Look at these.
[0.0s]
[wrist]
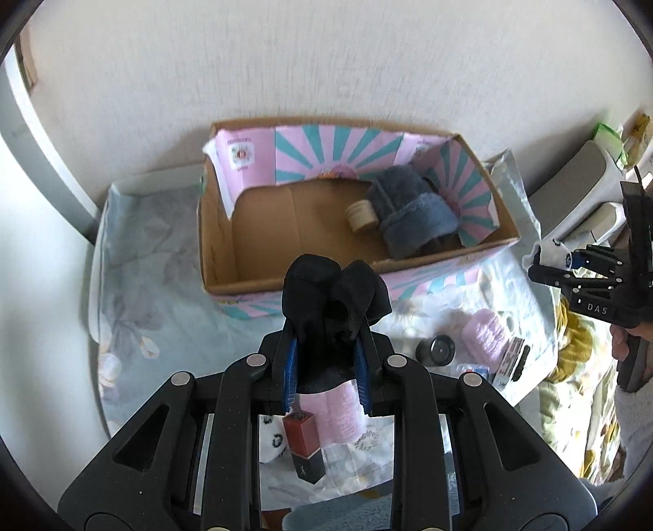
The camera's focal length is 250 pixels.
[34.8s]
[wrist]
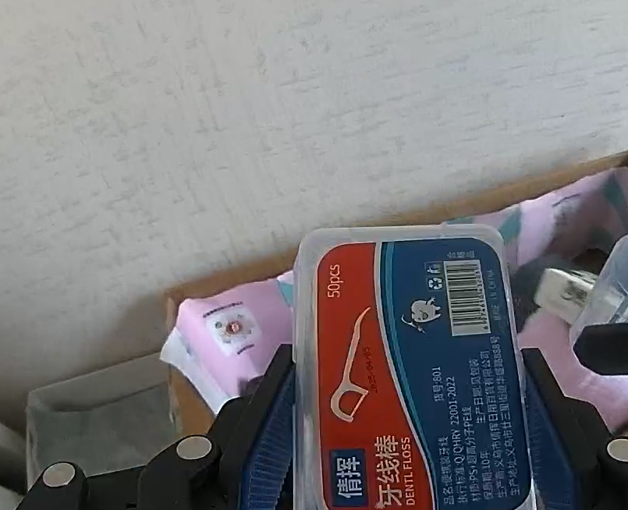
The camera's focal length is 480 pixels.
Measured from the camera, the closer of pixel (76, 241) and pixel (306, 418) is pixel (306, 418).
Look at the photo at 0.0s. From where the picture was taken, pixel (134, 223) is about 0.255m away.
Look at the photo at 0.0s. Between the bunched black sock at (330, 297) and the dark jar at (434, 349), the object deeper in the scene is the dark jar.
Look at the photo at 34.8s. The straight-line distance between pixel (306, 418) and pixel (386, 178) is 0.170m.
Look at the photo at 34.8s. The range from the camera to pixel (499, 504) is 0.091m.
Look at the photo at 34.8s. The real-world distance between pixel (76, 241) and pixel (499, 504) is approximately 0.245m.
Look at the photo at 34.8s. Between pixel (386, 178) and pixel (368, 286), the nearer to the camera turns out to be pixel (368, 286).
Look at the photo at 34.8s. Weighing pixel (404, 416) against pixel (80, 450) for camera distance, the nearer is pixel (404, 416).
